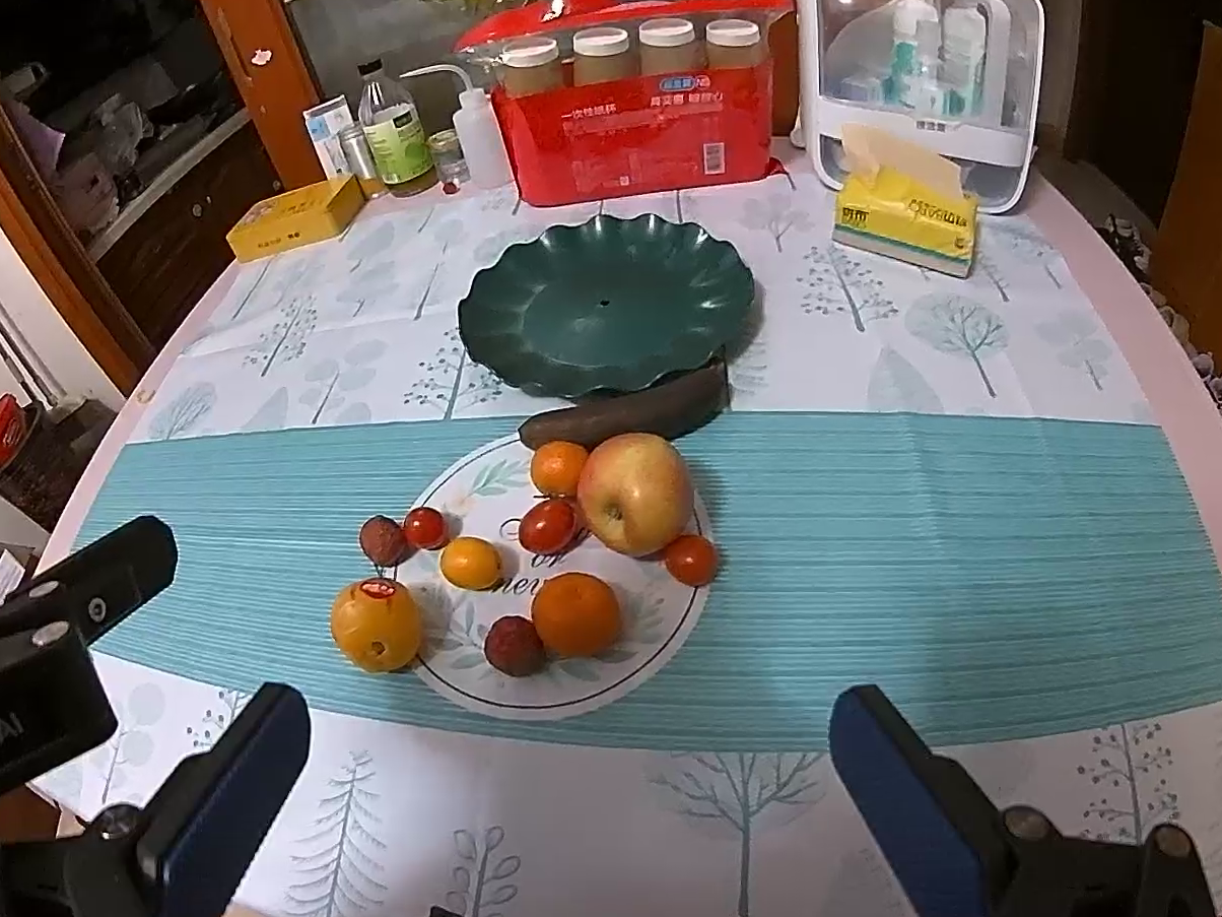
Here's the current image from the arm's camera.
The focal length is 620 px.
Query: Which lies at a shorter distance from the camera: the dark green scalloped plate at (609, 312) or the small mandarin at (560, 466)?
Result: The closer one is the small mandarin.
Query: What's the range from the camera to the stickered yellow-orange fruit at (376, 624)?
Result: Close to 31.8 centimeters.
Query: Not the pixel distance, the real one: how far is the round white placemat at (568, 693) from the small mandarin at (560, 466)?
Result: Just about 13.3 centimeters.
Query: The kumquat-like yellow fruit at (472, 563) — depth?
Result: Depth: 35.3 centimeters.
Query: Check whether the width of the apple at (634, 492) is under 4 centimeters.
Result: nope
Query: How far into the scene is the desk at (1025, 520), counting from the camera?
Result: 31.9 centimeters or so.
